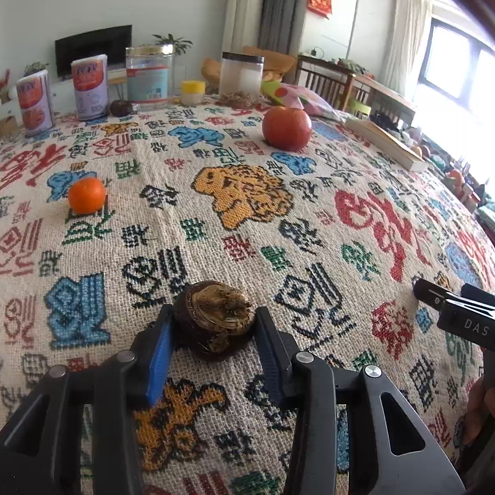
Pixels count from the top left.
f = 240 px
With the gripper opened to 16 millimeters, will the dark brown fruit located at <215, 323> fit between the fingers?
No
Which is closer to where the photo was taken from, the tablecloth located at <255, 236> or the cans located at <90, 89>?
tablecloth
